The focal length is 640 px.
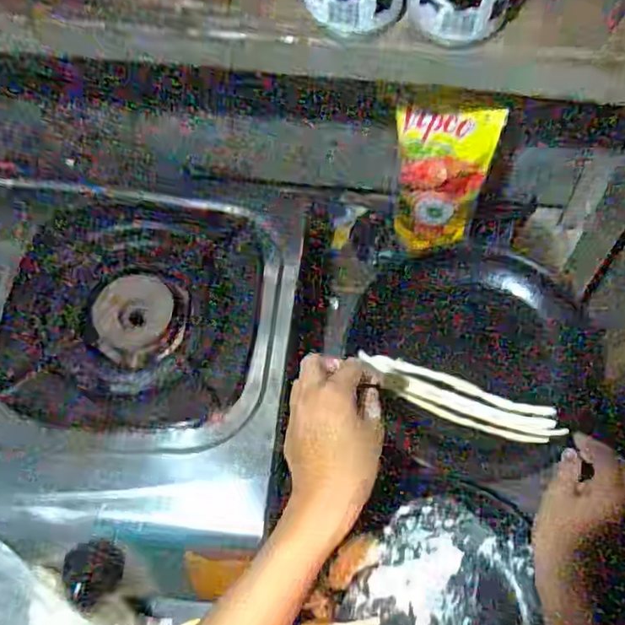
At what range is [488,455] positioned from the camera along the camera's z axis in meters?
0.595

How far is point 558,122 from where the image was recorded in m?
0.559

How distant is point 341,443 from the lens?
1.407 ft

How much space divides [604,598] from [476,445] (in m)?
0.217

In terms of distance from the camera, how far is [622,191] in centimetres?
54.9

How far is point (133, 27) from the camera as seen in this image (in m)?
0.561

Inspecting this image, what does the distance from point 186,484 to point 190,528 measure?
4.1cm

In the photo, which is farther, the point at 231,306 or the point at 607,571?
the point at 231,306

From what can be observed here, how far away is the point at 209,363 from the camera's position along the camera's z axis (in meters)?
0.604

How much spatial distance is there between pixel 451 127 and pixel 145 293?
0.312 meters

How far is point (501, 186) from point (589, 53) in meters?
0.138

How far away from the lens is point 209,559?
0.563 m

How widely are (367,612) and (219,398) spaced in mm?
236

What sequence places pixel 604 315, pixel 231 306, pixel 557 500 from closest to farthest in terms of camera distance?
pixel 557 500
pixel 604 315
pixel 231 306

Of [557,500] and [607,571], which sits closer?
[607,571]

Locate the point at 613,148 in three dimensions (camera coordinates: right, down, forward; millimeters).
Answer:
(261, -140, 543)

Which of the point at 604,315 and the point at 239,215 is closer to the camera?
the point at 604,315

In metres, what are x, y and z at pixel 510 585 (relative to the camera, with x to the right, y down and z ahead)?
(0.178, 0.245, 0.539)

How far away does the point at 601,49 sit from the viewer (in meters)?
0.516

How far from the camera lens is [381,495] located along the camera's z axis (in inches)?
22.93

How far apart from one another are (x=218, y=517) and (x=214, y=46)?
41.7 cm

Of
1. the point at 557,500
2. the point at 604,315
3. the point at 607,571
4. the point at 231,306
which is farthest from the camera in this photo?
the point at 231,306

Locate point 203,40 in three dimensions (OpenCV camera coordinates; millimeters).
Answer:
(-91, -232, 584)
